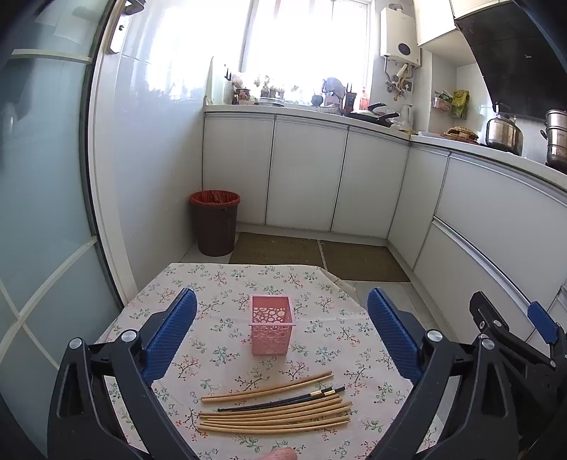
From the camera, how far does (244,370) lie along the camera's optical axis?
335 millimetres

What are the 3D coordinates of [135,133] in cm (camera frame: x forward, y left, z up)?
(52.9, 47.3, 31.3)

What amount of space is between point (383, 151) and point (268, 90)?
1018mm

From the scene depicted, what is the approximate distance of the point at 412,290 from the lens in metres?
0.995

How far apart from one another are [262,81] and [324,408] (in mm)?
1906

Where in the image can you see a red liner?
(216, 197)

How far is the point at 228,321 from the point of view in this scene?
440 millimetres

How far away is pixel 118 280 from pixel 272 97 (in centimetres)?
163.1

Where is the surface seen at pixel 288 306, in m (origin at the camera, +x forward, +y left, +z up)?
(0.382, -0.009, -0.138)

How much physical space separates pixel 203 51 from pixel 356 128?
92.3 centimetres

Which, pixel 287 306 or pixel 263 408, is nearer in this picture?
pixel 263 408

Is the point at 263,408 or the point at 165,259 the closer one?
the point at 263,408

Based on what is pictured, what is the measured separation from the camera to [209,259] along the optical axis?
1.083 meters

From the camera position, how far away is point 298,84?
1.472 m

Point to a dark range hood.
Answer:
(513, 59)

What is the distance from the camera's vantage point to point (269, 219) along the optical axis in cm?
131.9

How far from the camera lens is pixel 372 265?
1.186 meters

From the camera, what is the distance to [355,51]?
131.2 cm

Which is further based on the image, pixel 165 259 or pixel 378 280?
pixel 378 280

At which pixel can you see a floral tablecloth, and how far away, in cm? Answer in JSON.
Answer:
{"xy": [227, 283], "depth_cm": 54.7}
